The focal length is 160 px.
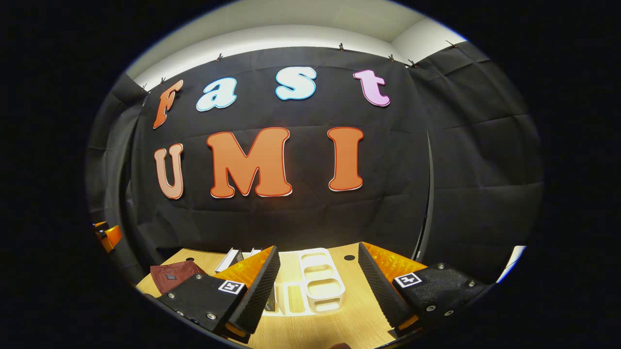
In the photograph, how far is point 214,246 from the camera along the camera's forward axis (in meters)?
0.668

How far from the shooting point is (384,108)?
2.149 ft

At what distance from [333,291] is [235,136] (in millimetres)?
727

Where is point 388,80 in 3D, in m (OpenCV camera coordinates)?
(0.458, -0.640, 0.635)

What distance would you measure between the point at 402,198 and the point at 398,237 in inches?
11.19

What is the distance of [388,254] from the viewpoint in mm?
104

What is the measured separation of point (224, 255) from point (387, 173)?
1011mm

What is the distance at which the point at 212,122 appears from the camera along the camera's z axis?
0.566 meters

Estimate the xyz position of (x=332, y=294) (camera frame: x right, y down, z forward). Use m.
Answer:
(0.061, 0.347, 0.294)

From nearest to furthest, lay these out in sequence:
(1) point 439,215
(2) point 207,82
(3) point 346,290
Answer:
(3) point 346,290
(2) point 207,82
(1) point 439,215

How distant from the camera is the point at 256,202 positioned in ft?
2.123

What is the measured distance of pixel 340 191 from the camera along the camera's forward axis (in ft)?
2.314

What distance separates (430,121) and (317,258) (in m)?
0.999

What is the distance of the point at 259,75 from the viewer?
58.2 cm

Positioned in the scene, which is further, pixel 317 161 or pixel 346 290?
pixel 317 161

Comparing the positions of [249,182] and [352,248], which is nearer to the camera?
[249,182]

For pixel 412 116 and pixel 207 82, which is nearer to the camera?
pixel 207 82

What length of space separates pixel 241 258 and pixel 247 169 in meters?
0.396

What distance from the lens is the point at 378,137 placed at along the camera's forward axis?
26.62 inches

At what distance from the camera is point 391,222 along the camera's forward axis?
0.751 m

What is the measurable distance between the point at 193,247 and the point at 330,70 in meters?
1.372

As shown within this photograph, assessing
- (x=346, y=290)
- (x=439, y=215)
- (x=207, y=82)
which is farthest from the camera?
(x=439, y=215)

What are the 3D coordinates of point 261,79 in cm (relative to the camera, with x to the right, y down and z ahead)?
(-23.6, -55.1, 58.6)
